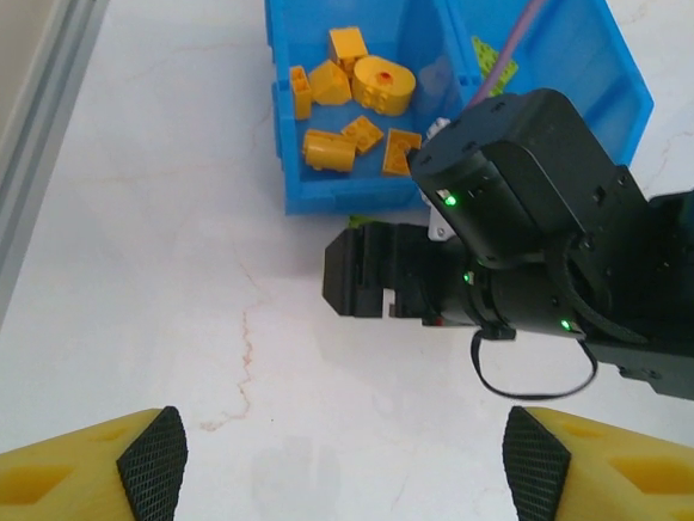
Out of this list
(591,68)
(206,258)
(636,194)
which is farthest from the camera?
(591,68)

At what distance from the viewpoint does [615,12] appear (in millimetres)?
587

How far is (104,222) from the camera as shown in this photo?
413mm

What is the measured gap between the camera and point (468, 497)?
1.184ft

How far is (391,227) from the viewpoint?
29.7cm

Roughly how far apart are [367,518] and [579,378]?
8.41 inches

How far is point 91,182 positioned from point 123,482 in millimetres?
424

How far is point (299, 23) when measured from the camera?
0.484 m

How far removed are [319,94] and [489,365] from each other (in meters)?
0.302

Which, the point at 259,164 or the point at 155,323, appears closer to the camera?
the point at 155,323

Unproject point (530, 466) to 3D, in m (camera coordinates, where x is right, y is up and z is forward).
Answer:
(0.032, -0.036, 0.083)

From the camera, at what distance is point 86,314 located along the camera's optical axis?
381 millimetres

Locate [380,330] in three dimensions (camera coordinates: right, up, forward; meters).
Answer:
(0.028, -0.059, 0.402)

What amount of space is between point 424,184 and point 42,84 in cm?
49.2

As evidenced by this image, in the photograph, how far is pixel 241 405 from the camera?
0.368 meters

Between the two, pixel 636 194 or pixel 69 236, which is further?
pixel 69 236

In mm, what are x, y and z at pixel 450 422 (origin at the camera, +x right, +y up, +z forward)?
(84, -130, 380)

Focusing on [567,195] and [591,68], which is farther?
[591,68]

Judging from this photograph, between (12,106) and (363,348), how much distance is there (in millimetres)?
452

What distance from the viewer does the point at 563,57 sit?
0.480 metres

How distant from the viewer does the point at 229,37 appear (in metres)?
0.507

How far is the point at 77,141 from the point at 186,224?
0.465 ft

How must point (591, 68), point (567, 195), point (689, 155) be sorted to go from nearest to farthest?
point (567, 195) → point (591, 68) → point (689, 155)
